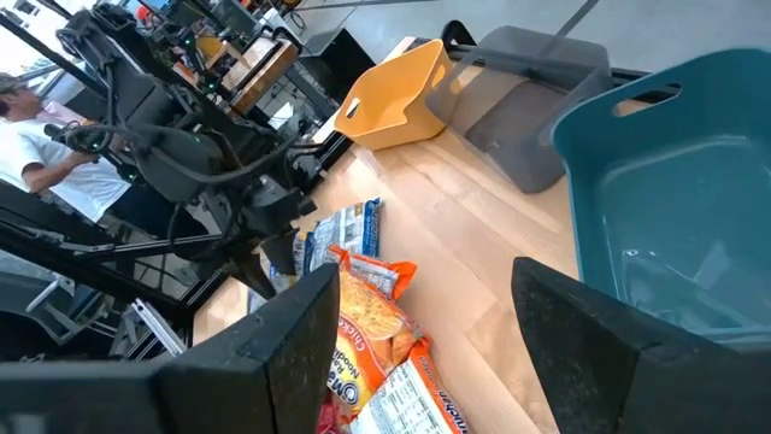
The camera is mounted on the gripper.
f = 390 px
**Question:** Determine if the end effector, advanced 500 millimeters along its pointing direction, would still be short of the orange chicken noodle packet at pixel 378,335. (yes/no)
**Answer:** no

**Question:** Gripper-to-orange chicken noodle packet at pixel 378,335 alignment offset, please. No need to be exact.
**Answer:** left by 16 millimeters and down by 175 millimeters

